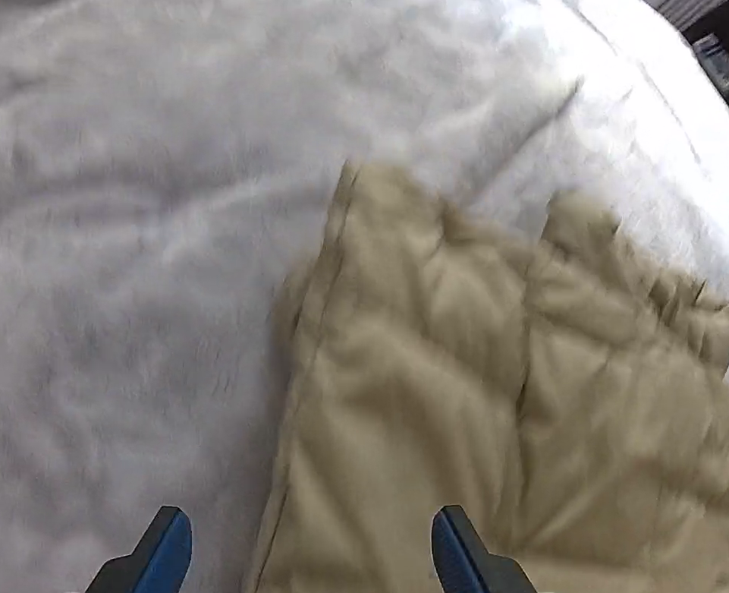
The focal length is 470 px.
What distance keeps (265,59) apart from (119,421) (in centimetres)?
29.0

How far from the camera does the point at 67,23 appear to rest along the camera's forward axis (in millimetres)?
292

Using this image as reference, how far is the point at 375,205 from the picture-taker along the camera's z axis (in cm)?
25.0

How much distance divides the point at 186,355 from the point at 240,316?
37 millimetres

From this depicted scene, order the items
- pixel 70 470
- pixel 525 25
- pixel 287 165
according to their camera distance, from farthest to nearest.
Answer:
pixel 525 25, pixel 287 165, pixel 70 470

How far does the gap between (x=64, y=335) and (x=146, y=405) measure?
6.2 centimetres

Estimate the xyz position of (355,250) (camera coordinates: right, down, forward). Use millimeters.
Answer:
(-4, -23, 232)

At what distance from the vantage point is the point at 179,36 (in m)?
0.32

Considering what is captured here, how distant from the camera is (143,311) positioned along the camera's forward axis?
23.3 centimetres

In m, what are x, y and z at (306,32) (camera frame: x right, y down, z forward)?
(-0.043, -0.239, 0.370)

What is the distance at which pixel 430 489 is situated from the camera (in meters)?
0.19

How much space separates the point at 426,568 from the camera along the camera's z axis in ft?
0.58

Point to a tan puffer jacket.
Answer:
[520, 450]

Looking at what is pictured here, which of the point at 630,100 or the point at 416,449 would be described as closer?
the point at 416,449

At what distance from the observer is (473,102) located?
1.309 feet

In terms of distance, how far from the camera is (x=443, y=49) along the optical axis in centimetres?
43.0

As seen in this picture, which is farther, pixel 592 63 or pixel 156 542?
pixel 592 63

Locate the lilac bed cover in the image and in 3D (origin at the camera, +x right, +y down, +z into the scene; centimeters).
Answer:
(3, 298), at (-20.4, -0.9, 21.1)

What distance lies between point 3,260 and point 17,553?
16.8cm
